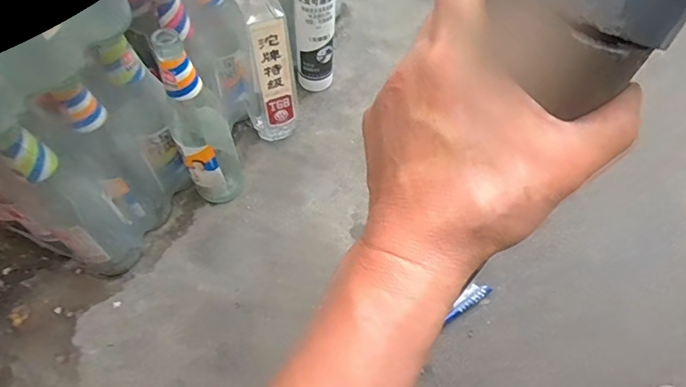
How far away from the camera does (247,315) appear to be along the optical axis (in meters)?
0.589

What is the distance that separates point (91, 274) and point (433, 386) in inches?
17.73

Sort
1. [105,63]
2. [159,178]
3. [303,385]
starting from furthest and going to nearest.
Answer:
[159,178] > [105,63] > [303,385]

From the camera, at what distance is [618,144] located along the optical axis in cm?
18.5

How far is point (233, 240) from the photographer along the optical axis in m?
0.638

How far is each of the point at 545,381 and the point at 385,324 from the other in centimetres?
49.1

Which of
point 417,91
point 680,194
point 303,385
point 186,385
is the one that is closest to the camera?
point 303,385

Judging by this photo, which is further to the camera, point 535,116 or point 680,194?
point 680,194

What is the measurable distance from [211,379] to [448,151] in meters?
0.481

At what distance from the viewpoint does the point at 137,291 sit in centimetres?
59.5

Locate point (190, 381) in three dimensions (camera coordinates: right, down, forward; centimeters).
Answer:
(-18.0, 22.1, 54.9)

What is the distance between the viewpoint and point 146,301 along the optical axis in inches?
23.22

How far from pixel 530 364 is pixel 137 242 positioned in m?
0.522

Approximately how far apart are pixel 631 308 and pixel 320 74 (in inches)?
22.16

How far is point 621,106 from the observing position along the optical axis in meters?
0.190

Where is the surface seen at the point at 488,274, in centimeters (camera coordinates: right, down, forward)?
(19.8, 10.9, 62.9)

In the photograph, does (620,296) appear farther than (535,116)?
Yes

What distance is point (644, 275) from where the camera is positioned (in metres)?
0.649

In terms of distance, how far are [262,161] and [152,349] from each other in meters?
0.293

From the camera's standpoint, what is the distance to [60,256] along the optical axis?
24.10 inches

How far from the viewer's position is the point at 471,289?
0.616m

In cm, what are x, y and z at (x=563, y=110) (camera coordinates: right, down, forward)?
(8.9, -3.3, 18.7)

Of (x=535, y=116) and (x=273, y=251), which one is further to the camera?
(x=273, y=251)
